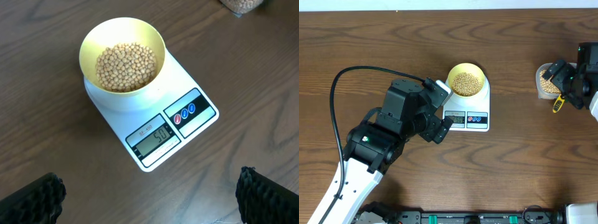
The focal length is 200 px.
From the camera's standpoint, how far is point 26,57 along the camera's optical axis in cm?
37.3

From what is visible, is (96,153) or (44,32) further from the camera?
(44,32)

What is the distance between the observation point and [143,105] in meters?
0.310

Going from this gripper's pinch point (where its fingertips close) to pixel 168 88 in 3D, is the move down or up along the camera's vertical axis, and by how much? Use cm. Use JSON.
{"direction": "up", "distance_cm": 7.1}

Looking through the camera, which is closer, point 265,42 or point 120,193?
point 120,193

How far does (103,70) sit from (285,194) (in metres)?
0.280

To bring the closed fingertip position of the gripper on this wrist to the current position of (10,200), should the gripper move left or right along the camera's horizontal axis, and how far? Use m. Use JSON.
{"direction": "left", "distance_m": 0.046}

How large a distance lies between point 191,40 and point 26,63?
30.7 cm

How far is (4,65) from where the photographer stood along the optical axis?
36.9 cm

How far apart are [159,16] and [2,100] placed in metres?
0.326

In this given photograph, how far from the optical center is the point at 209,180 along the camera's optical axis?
1.002 feet

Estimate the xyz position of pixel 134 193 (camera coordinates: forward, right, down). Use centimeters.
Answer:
(30.1, -2.3, 12.2)

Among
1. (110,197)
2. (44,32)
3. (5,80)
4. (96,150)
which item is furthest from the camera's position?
(44,32)

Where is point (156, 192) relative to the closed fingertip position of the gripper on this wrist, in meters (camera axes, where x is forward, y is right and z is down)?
(0.207, 0.011, 0.086)

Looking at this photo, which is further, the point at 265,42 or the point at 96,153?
the point at 265,42

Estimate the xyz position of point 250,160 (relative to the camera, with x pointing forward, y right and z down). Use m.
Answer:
(0.313, 0.157, 0.076)

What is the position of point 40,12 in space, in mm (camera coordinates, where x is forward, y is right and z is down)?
(404, -220, -201)

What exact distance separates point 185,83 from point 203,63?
67mm

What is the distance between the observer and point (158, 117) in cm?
31.4

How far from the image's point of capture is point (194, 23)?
1.282 ft

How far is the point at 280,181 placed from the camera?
0.304 m

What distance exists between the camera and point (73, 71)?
363 mm

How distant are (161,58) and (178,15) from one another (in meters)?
0.159

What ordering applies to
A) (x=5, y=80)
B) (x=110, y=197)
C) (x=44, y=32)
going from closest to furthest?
(x=110, y=197) < (x=5, y=80) < (x=44, y=32)

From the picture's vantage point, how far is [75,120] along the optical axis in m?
0.336

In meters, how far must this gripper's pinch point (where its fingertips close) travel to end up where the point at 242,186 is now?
0.043

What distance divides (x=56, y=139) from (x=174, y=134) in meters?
0.189
